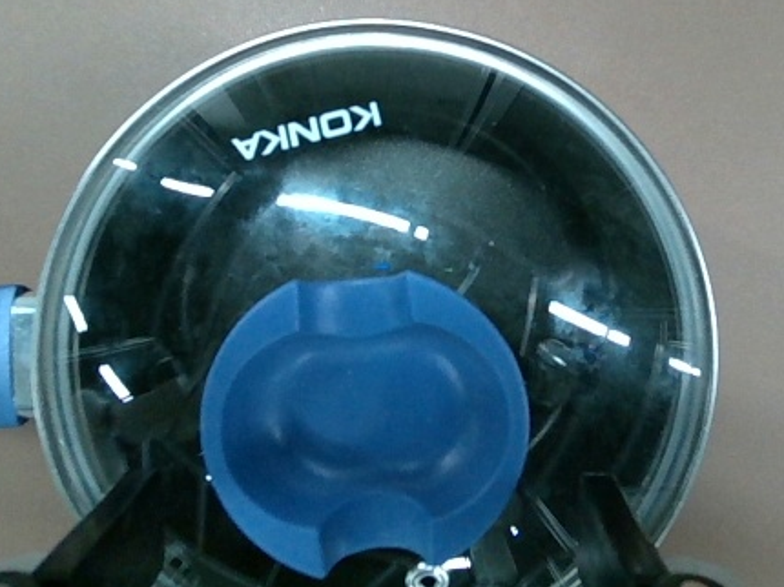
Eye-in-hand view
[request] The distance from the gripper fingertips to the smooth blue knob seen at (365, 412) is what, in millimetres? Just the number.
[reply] 33
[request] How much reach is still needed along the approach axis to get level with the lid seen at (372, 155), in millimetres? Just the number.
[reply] 24
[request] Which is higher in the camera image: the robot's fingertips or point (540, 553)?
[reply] the robot's fingertips
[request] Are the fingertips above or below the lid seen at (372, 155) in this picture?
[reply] below
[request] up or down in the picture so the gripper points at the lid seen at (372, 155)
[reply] up
